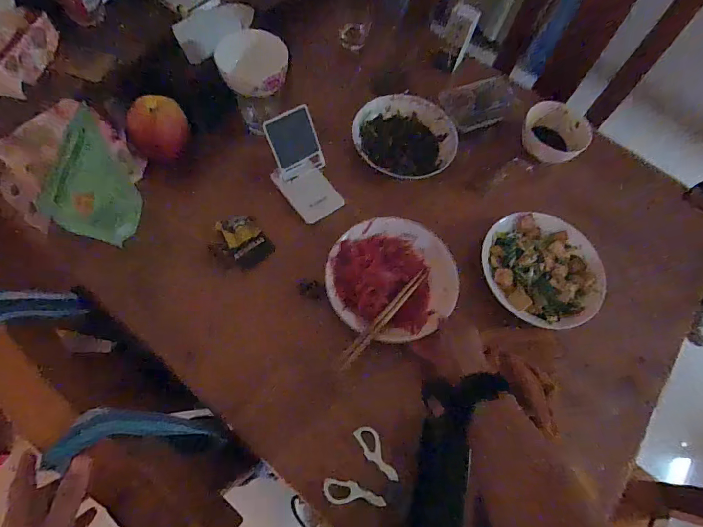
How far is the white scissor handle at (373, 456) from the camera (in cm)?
53.6
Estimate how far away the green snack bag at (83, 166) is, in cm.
57.1
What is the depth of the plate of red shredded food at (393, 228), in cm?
61.4
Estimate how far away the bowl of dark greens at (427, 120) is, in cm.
75.5
